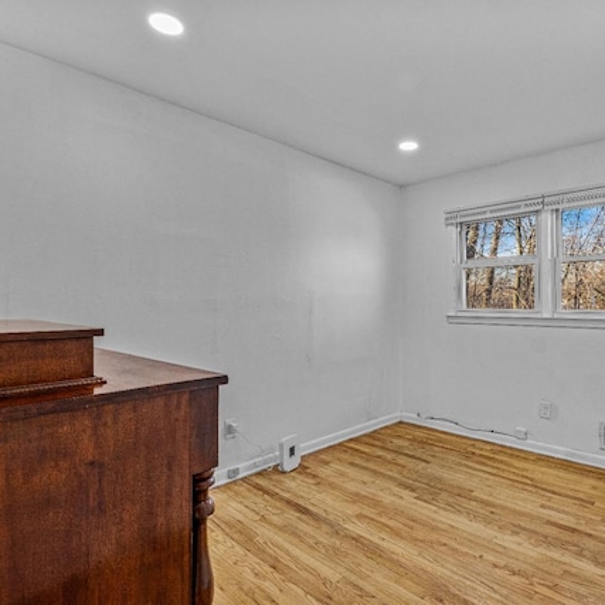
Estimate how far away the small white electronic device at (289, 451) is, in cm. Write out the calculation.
Edges: (289, 435), (289, 472)
Physical size ≈ 25.7 cm
Size in the image = 472 − 435 = 37 px
Focal length ≈ 440 px
Distance from the camera = focal length × physical size / size in the image = 440 × 25.7 / 37 = 305.6 cm
